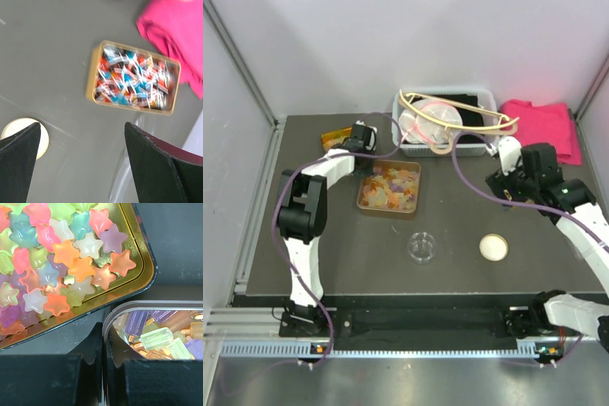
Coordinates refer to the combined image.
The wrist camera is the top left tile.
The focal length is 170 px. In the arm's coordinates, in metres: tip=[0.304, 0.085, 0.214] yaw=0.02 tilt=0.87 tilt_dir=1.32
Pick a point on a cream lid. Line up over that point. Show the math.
Cream lid: at (15, 127)
Where the gripper would land: (54, 108)
Gap right in the image: about -0.076 m
Gap up in the image: about -0.034 m
Image right, in the arm's axes = (cos(yaw), sin(yaw)) = (cos(0.02), sin(0.02)) = (1.000, 0.020)
Image up, in the arm's axes = (-sin(yaw), cos(yaw)) = (-0.020, 1.000)
Move = gap right * image right + gap up * image up = -0.076 * (1.000, 0.020) + (-0.034) * (-0.020, 1.000) = (-0.075, -0.036) m
Goal = tip + move = (0.304, 0.085) + (-0.075, -0.036) = (0.229, 0.049) m
Length of the move = sqrt((-0.075)^2 + (-0.036)^2) = 0.083 m
Lined up before moving (within 0.02 m)? 0.083 >= 0.02, so no
